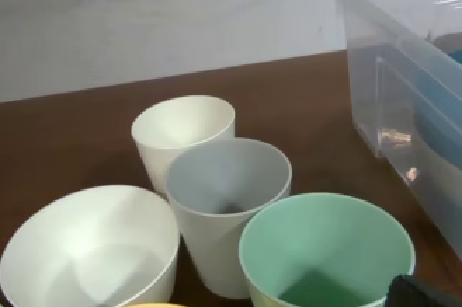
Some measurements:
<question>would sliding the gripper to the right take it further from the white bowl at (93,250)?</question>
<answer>yes</answer>
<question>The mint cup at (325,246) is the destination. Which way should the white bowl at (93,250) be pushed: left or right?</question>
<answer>right</answer>
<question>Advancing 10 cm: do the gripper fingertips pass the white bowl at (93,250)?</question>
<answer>no</answer>
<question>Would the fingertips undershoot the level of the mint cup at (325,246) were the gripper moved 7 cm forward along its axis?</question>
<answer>yes</answer>
